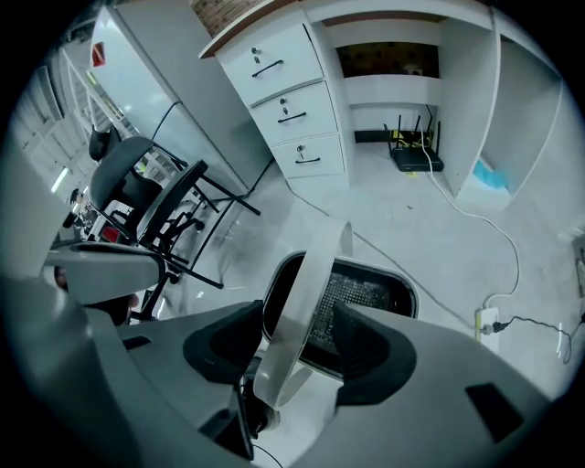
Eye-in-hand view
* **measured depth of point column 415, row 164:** 506 millimetres.
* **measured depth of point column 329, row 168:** 556 millimetres.
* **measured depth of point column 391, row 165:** 599 millimetres.
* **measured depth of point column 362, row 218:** 518 millimetres.
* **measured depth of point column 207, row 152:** 597 millimetres.
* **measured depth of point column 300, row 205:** 681 millimetres.
